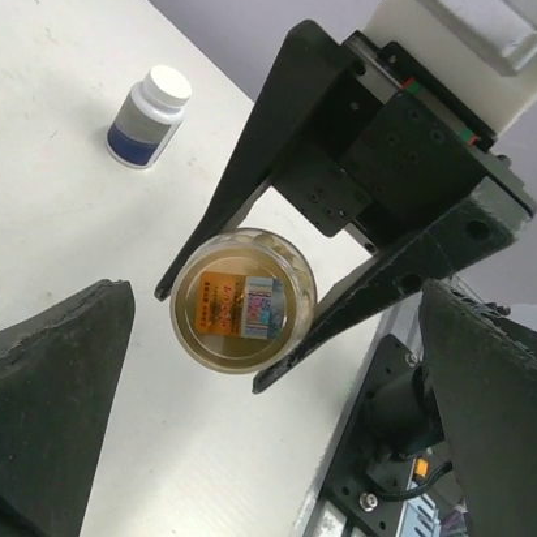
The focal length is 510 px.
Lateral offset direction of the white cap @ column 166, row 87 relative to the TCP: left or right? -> left
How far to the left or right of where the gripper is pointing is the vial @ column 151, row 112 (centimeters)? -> left: 10.4 cm
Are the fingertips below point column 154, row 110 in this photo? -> yes
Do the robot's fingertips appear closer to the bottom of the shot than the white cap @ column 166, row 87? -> yes
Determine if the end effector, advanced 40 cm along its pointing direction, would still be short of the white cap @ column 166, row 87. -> no
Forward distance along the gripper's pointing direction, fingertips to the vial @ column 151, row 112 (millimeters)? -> approximately 262 mm
